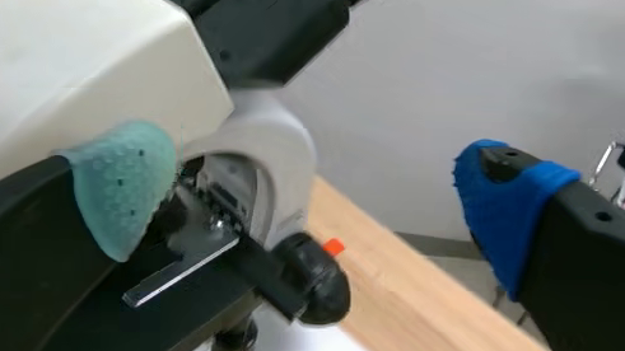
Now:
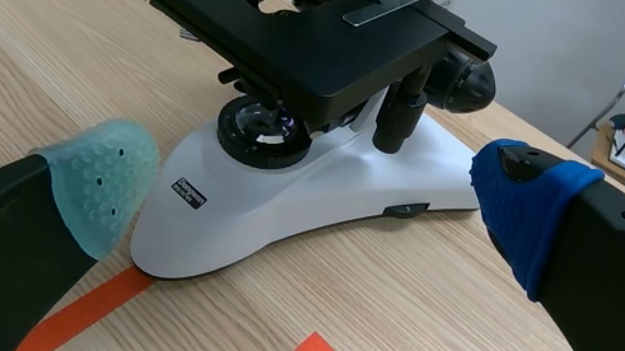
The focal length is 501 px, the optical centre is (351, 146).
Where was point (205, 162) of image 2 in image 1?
out of view
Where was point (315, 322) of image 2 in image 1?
out of view
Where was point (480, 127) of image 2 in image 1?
[390, 285]
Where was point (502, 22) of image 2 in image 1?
[467, 115]
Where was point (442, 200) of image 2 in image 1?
out of view
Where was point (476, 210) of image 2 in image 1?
out of view
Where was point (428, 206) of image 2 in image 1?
out of view
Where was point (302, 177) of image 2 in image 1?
out of view
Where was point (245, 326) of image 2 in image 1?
out of view
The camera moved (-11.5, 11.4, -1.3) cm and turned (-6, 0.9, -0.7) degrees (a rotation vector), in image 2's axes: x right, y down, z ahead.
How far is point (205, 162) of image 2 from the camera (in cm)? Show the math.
Same point in image 1: out of view, so can't triangulate
Depth ≈ 32.8 cm
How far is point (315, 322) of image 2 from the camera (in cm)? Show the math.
Same point in image 1: out of view, so can't triangulate
Depth ≈ 33.8 cm
